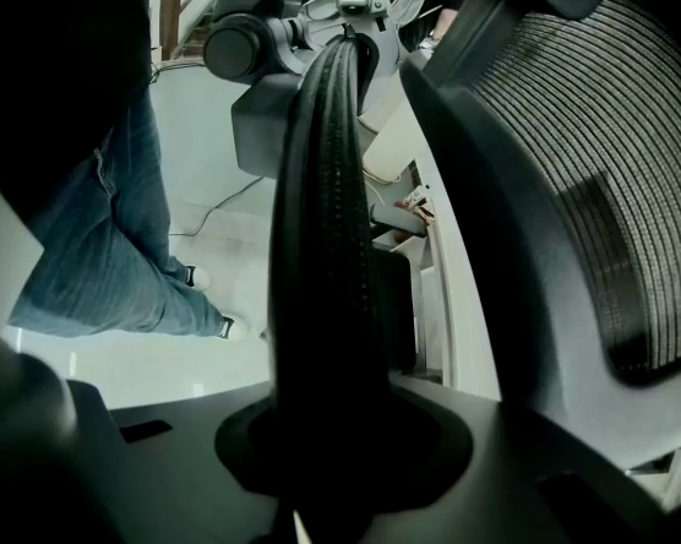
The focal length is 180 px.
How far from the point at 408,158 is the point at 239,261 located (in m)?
1.235

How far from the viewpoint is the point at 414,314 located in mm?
978

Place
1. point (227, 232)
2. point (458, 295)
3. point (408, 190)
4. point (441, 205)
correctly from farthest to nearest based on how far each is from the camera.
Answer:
1. point (408, 190)
2. point (227, 232)
3. point (441, 205)
4. point (458, 295)

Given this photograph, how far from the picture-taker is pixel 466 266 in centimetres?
62.8

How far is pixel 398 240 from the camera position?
1.131 meters

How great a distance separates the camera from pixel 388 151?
3.539ft

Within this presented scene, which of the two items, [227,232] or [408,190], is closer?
[227,232]

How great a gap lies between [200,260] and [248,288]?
12.86 inches

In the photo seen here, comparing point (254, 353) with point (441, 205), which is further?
point (254, 353)

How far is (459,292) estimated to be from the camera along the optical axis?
57.7 centimetres

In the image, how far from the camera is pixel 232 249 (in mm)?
1012

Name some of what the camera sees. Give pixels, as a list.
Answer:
- rail [323,279]

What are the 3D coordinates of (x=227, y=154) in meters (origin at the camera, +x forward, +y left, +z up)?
(0.880, 0.648, 0.680)

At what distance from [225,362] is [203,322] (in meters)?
0.294

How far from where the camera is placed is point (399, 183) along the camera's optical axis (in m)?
1.385

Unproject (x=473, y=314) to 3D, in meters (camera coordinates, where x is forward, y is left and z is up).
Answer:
(0.573, -0.480, -0.147)

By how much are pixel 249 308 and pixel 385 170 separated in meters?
1.251

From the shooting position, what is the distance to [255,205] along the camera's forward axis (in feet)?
3.012
